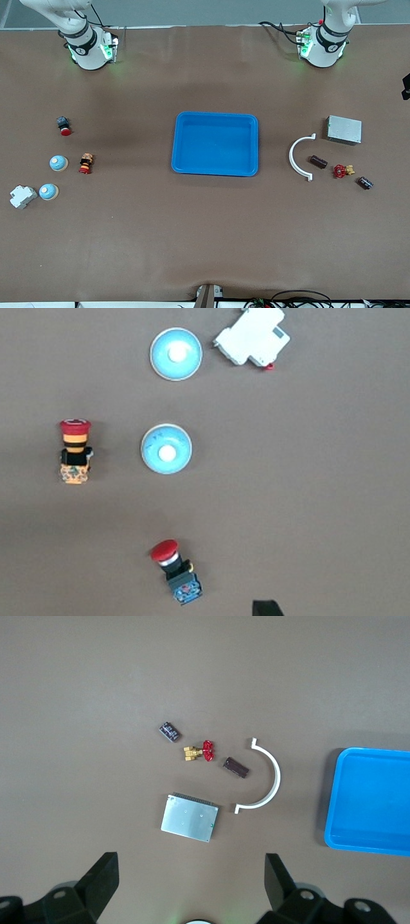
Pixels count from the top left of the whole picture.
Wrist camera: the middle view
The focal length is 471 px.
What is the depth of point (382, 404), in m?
0.587
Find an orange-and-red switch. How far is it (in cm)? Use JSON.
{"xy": [73, 450], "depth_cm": 57.8}
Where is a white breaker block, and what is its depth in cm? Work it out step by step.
Position in the image: (254, 332)
Edge pixels: (233, 363), (280, 309)
Apparent size = sqrt((280 - 233)**2 + (363 - 309)**2) = 72 px
True size ~ 8.1 cm
Depth = focal length * true size / apparent size = 471 * 8.1 / 72 = 53.0 cm
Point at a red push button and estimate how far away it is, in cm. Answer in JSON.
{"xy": [176, 571], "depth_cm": 60.0}
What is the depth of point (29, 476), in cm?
61.0
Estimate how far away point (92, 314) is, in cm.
58.0
